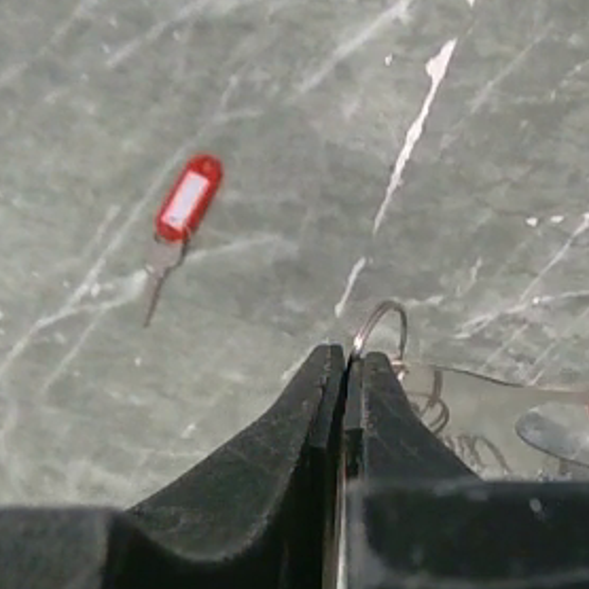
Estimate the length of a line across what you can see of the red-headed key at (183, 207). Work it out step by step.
True size ≈ 7.9 cm
Endpoints: (140, 292), (210, 157)
Apparent size = √((210 − 140)² + (292 − 157)²) = 152 px
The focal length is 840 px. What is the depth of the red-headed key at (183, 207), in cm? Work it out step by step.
Distance = focal length × true size ÷ apparent size = 840 × 7.9 ÷ 152 = 43.7 cm
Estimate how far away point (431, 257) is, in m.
0.38
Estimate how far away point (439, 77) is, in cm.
39.9
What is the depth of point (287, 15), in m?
0.43
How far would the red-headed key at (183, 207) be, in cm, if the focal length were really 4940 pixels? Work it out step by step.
Distance = focal length × true size ÷ apparent size = 4940 × 7.9 ÷ 152 = 256.8 cm
